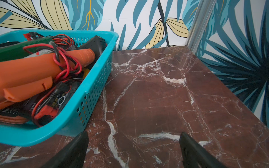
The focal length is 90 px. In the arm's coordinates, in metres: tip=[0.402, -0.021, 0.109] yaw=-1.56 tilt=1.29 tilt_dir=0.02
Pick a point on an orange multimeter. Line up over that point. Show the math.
Orange multimeter: at (36, 69)
Spot straight below the gripper: (134, 159)
Error right in the image ≈ -0.121 m
Error up in the image ≈ 0.061 m
Image right, in the arm's axes = (cos(yaw), sin(yaw)) = (cos(-1.56), sin(-1.56)) = (0.011, -1.000)
Image up, in the arm's axes = (-sin(yaw), cos(yaw)) = (1.000, 0.011)
Move = error right * image right + error up * image up = -0.121 * (0.011, -1.000) + 0.061 * (1.000, 0.011) = (0.060, 0.122) m
Target = tip + move = (0.402, -0.021) + (0.060, 0.122) = (0.462, 0.101) m
Distance to move = sqrt(0.060^2 + 0.122^2) = 0.136 m
Lined up already (within 0.02 m)? 0.136 >= 0.02, so no
